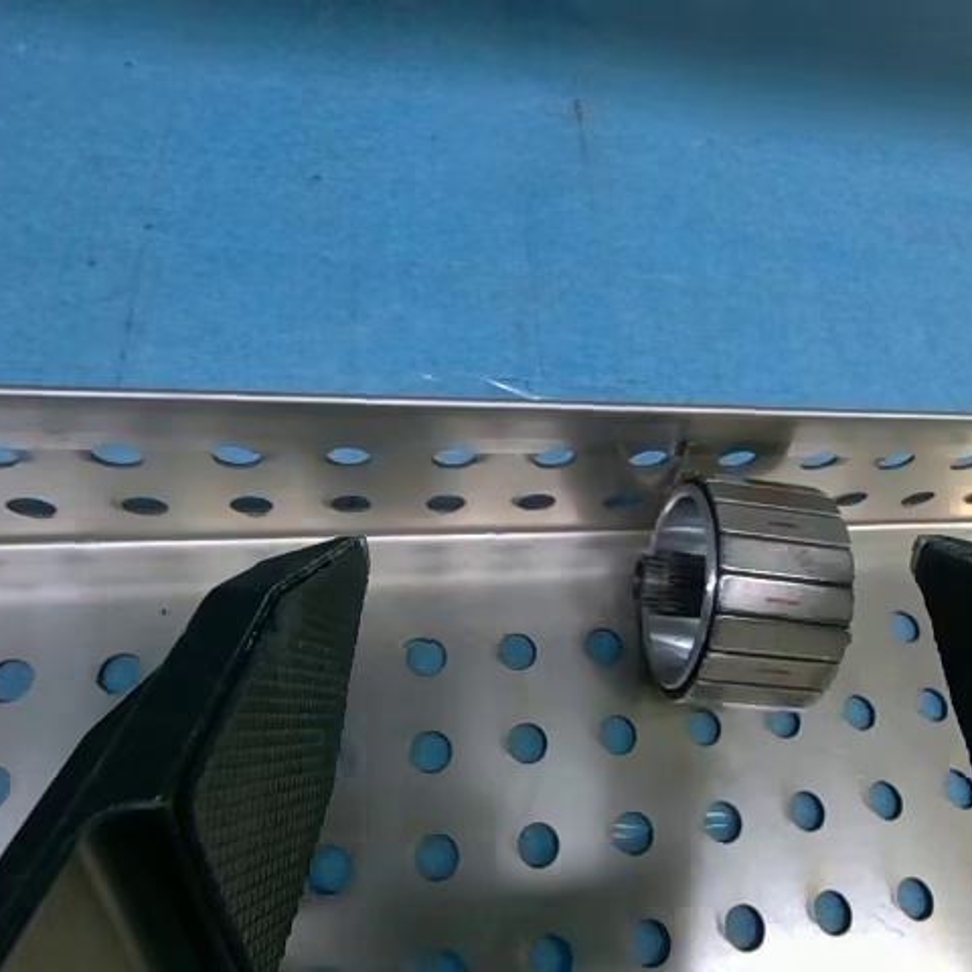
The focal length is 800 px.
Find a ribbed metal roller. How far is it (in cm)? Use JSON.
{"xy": [744, 588], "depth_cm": 10.8}
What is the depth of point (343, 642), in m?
0.091
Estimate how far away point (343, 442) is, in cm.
10.8
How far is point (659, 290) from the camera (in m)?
0.172
